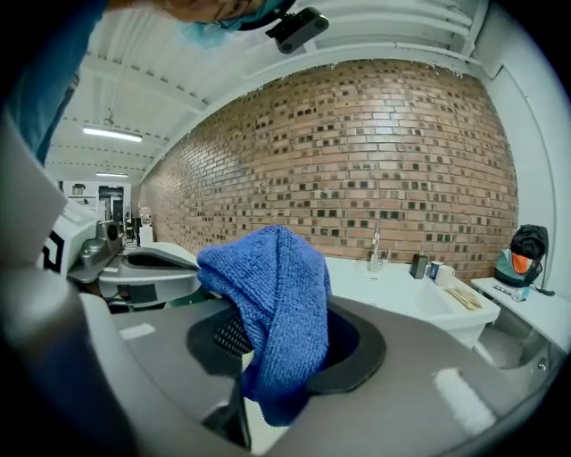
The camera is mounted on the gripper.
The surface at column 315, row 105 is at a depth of 811 mm.
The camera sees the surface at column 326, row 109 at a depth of 777 mm.
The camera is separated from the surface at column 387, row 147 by 643 mm.
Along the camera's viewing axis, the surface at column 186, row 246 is 1776 mm out.
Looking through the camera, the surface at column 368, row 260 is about 740 mm away.
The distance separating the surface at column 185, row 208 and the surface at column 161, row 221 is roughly 1376 mm.
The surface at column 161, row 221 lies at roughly 2335 mm from the camera.
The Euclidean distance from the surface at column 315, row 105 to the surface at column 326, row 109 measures 105 mm.
